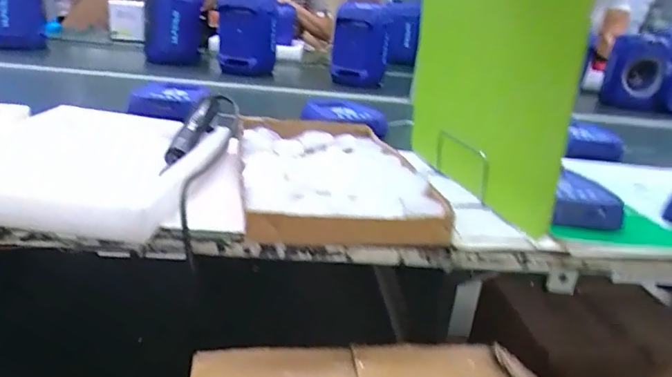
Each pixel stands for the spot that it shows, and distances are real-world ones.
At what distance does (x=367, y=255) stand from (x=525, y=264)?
0.195 metres

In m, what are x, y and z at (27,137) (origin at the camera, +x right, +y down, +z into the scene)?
(-0.506, -0.084, 0.829)

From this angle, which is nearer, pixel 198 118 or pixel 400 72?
pixel 198 118

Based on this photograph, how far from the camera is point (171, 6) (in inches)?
60.60

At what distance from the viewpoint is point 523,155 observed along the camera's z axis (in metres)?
0.866

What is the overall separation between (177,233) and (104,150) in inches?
14.80

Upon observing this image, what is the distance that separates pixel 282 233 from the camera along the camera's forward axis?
56.3 centimetres

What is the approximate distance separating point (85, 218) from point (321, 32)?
1.739 meters

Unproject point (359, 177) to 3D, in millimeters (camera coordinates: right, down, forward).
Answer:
(36, -17, 765)

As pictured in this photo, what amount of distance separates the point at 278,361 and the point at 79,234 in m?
0.252

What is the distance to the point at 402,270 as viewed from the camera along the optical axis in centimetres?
114.9

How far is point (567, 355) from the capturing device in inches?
39.83

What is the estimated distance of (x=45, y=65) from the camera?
139.1cm

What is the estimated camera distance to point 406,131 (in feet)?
3.857

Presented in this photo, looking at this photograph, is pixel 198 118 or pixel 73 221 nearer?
pixel 73 221

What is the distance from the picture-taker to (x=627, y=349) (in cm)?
101.4

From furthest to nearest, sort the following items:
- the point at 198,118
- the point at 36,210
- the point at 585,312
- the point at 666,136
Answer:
1. the point at 666,136
2. the point at 585,312
3. the point at 198,118
4. the point at 36,210

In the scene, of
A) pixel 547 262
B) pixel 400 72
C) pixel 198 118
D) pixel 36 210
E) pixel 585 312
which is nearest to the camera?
pixel 36 210

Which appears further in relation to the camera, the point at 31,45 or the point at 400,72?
the point at 400,72

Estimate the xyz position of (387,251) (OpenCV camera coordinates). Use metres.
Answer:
(0.061, 0.074, 0.595)

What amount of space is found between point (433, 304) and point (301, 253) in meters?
0.640

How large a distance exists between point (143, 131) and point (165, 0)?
892mm

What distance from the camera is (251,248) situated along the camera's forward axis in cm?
57.8
